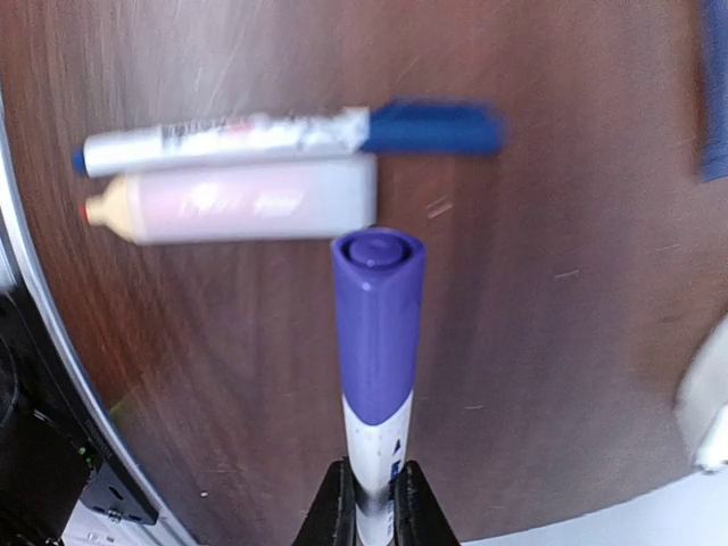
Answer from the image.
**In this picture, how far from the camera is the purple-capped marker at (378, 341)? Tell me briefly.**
The purple-capped marker at (378, 341) sits about 0.056 m away.

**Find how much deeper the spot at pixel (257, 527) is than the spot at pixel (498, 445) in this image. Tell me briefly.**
Close to 0.035 m.

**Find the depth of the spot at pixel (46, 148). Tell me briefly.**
I'd say 0.108 m.

